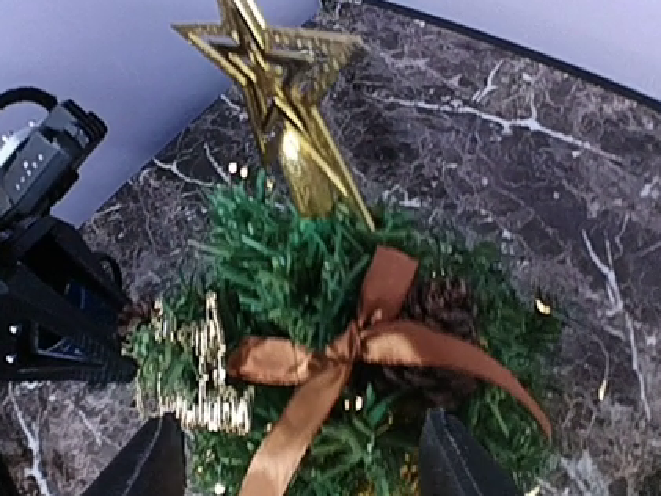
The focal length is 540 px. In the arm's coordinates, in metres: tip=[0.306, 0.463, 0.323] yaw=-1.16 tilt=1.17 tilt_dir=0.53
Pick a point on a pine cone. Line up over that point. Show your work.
Pine cone: at (441, 303)
Going straight down, the gripper lands at: (361, 480)
Offset right in the picture ≈ 0.029 m
Offset up in the picture ≈ 0.045 m
Picture right, in the arm's axes = (cos(yaw), sin(yaw)) = (cos(-1.16), sin(-1.16)) = (0.399, -0.917)
Picture up, in the arm's axes = (-sin(yaw), cos(yaw)) = (0.917, 0.399)
Move = offset right × picture right + offset up × picture up = 0.029 × (0.399, -0.917) + 0.045 × (0.917, 0.399) = (0.053, -0.009) m
New position = tip + move = (0.306, 0.463) + (0.053, -0.009) = (0.359, 0.454) m
Length of the move = √(0.053² + (-0.009)²) = 0.054 m
Lined up before moving (within 0.02 m)? 0.054 ≥ 0.02, so no
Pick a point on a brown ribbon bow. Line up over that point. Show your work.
Brown ribbon bow: at (382, 338)
Going straight down, the gripper lands at: (361, 480)
Offset right in the picture ≈ 0.013 m
Offset up in the picture ≈ 0.035 m
Picture right, in the arm's axes = (cos(yaw), sin(yaw)) = (cos(-1.16), sin(-1.16)) = (0.399, -0.917)
Picture up, in the arm's axes = (-sin(yaw), cos(yaw)) = (0.917, 0.399)
Move = offset right × picture right + offset up × picture up = 0.013 × (0.399, -0.917) + 0.035 × (0.917, 0.399) = (0.037, 0.002) m
New position = tip + move = (0.306, 0.463) + (0.037, 0.002) = (0.343, 0.465) m
Length of the move = √(0.037² + 0.002²) = 0.037 m
Lined up before moving (within 0.02 m)? 0.037 ≥ 0.02, so no
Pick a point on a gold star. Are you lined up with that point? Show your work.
Gold star: at (284, 68)
Going straight down, the gripper lands at: (361, 480)
Offset right in the picture ≈ 0.002 m
Offset up in the picture ≈ 0.083 m
Picture right, in the arm's axes = (cos(yaw), sin(yaw)) = (cos(-1.16), sin(-1.16)) = (0.399, -0.917)
Picture up, in the arm's axes = (-sin(yaw), cos(yaw)) = (0.917, 0.399)
Move = offset right × picture right + offset up × picture up = 0.002 × (0.399, -0.917) + 0.083 × (0.917, 0.399) = (0.077, 0.031) m
New position = tip + move = (0.306, 0.463) + (0.077, 0.031) = (0.383, 0.494) m
Length of the move = √(0.077² + 0.031²) = 0.083 m
Lined up (within 0.02 m)? 0.083 ≥ 0.02, so no
